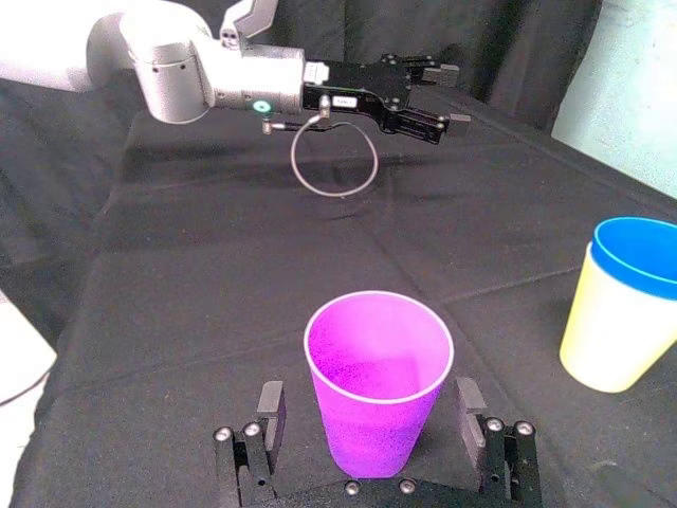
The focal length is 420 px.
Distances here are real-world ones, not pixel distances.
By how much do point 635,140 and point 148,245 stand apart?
85.4 cm

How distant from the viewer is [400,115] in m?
0.359

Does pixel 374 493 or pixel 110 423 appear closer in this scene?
pixel 374 493

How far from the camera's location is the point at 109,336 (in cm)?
28.8

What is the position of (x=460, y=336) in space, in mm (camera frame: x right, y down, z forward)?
(83, 53, 293)

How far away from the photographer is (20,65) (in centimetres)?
34.0

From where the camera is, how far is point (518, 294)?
1.081ft

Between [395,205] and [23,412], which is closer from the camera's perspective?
[395,205]

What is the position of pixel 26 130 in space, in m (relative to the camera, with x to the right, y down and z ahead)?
(-0.589, -0.243, 0.770)

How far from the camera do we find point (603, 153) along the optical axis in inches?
33.22

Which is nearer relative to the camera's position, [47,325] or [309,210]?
[309,210]

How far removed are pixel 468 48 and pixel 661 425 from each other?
2.458 ft

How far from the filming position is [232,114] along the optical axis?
2.189 feet

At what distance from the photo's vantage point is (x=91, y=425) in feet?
0.767

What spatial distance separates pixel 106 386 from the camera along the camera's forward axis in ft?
0.836

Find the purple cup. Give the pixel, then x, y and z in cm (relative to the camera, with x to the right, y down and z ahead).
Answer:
(379, 381), at (2.0, 6.7, 23.3)

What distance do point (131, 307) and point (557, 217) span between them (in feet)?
1.331

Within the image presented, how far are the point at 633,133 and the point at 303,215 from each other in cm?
71.3
